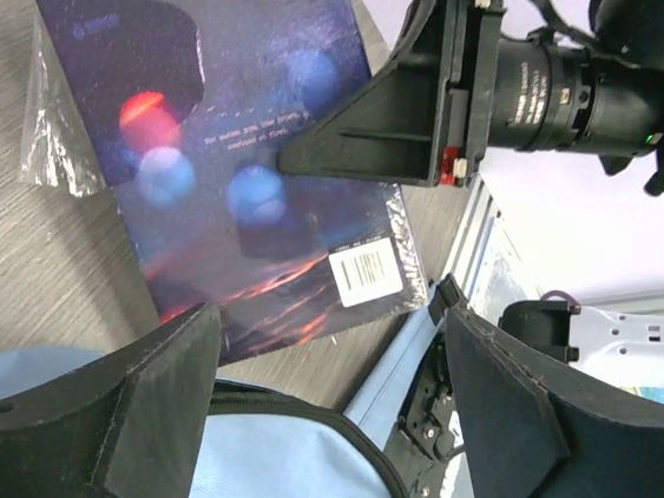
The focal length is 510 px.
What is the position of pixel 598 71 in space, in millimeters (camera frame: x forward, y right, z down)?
(257, 137, -91)

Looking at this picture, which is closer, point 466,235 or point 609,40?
point 609,40

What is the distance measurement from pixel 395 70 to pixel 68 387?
21.4 cm

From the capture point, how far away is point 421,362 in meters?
0.521

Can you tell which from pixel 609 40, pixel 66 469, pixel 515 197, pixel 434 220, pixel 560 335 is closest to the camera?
pixel 66 469

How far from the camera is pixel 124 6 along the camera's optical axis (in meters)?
0.252

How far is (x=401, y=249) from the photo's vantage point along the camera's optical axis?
0.280m

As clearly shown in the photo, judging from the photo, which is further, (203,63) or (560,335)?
(560,335)

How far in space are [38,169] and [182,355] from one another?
22.6cm

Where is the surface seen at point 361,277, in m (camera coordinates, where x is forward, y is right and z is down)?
(0.281, 0.016, 0.016)

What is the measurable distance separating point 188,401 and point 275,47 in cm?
19.8

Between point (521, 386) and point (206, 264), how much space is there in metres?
0.212

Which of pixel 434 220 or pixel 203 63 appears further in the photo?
pixel 434 220

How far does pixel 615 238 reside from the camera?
727 mm

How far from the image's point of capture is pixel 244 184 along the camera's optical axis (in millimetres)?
270

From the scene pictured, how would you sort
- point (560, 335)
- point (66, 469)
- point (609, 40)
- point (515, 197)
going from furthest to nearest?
1. point (515, 197)
2. point (560, 335)
3. point (609, 40)
4. point (66, 469)

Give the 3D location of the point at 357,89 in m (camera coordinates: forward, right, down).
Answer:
(0.265, 0.014, -0.083)

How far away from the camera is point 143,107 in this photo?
0.261m

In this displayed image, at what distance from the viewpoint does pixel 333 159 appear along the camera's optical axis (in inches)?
10.33

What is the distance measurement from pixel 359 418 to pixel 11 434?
15.45 inches

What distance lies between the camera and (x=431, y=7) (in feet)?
0.777

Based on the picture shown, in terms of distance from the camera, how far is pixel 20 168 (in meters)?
0.282

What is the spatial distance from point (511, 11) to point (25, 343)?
1.875 feet
